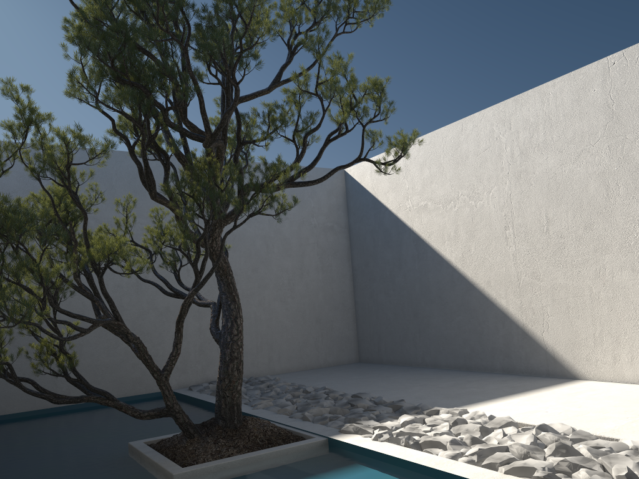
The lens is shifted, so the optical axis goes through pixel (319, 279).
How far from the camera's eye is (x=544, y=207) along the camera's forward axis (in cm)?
521

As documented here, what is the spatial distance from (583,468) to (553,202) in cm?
322

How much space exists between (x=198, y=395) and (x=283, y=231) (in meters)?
2.51

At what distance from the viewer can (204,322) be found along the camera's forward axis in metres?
6.62

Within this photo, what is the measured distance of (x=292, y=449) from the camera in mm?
3395

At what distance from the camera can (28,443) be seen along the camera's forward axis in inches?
167

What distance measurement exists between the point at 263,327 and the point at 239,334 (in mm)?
3438

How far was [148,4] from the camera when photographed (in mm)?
2361

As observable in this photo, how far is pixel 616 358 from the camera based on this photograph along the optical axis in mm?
4690

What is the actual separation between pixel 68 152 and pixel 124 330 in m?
0.99

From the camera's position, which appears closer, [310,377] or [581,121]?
[581,121]

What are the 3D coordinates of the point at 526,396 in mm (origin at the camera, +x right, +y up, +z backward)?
(1635, -929, -4362)

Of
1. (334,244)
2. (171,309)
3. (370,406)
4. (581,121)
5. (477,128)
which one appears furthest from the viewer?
(334,244)

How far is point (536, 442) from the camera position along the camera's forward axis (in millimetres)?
2957

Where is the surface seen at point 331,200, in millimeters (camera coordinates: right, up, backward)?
(162, 1108, -7739)

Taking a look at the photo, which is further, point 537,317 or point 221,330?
point 537,317

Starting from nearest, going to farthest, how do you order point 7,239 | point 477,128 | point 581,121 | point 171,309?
point 7,239
point 581,121
point 477,128
point 171,309

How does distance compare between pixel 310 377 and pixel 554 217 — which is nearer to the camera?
pixel 554 217

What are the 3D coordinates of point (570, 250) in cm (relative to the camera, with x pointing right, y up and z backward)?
(227, 26, -501)

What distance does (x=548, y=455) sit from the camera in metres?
2.75

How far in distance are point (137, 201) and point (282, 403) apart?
306 cm

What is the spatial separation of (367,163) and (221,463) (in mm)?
5175

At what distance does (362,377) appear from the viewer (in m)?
6.18
